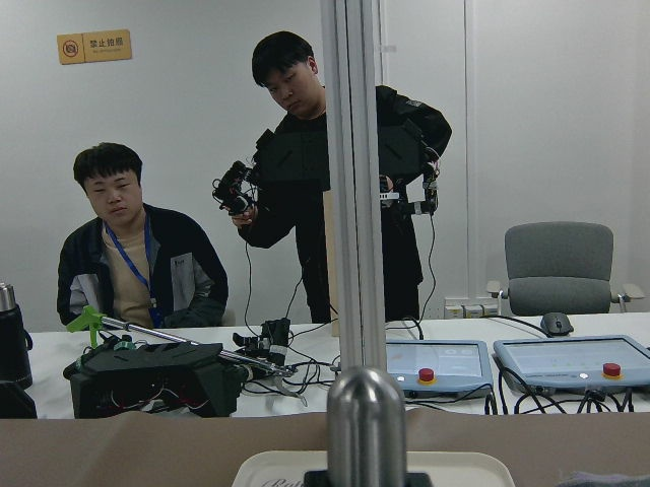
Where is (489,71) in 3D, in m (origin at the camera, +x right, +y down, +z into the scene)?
(0.837, -0.879, 2.415)

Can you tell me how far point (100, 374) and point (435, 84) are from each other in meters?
2.155

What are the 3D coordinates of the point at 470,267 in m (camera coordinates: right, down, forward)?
(0.795, 0.140, 2.585)

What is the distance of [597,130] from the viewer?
2434 millimetres

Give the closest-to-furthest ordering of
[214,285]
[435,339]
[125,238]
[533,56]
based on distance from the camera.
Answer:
[435,339] < [125,238] < [214,285] < [533,56]

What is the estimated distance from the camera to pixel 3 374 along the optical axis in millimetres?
1041

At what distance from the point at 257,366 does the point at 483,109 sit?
6.509 ft

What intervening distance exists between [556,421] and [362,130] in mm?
462

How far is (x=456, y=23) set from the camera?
2385 millimetres

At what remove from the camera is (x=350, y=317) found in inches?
24.31

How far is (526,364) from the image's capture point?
961 millimetres

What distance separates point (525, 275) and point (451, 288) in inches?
20.25

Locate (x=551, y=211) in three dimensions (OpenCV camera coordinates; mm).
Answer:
(1211, -164, 2521)

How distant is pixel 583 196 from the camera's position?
2498 millimetres

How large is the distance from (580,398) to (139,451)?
0.758 m

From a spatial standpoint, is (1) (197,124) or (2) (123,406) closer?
(2) (123,406)

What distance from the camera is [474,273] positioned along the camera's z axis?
2.588 meters

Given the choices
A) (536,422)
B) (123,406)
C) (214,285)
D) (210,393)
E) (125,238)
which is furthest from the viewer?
(214,285)

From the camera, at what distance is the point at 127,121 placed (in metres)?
2.566

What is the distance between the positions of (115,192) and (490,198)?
6.238 ft

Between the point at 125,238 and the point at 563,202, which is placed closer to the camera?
the point at 125,238

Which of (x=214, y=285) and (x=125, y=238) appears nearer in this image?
(x=125, y=238)

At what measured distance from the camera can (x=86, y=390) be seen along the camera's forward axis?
0.825 meters
